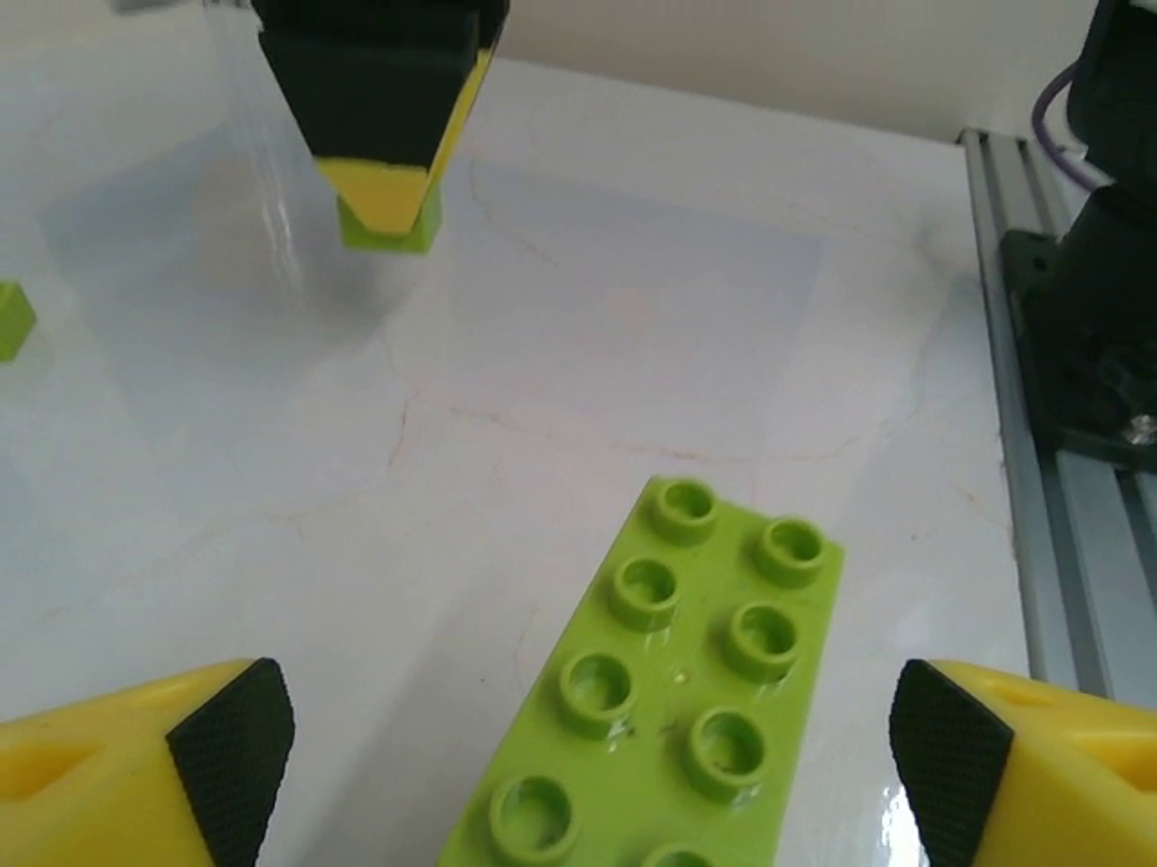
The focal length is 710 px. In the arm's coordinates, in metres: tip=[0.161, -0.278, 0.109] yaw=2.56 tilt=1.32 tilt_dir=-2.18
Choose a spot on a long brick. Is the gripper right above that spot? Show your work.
Long brick: at (673, 714)
Where the gripper would land: (591, 696)
Error right in the image: about 0.009 m
Error up in the image: about -0.006 m
Image right, in the arm's axes = (cos(yaw), sin(yaw)) = (cos(2.56), sin(2.56)) = (-0.836, 0.549)
Image up, in the arm's axes = (-sin(yaw), cos(yaw)) = (-0.549, -0.836)
Move = error right * image right + error up * image up = 0.009 * (-0.836, 0.549) + (-0.006) * (-0.549, -0.836) = (-0.004, 0.010) m
Goal = tip + move = (0.161, -0.278) + (-0.004, 0.010) = (0.157, -0.268) m
Distance to move = sqrt((-0.004)^2 + 0.010^2) = 0.011 m
Lined up (within 0.02 m)? 0.011 < 0.02, so yes
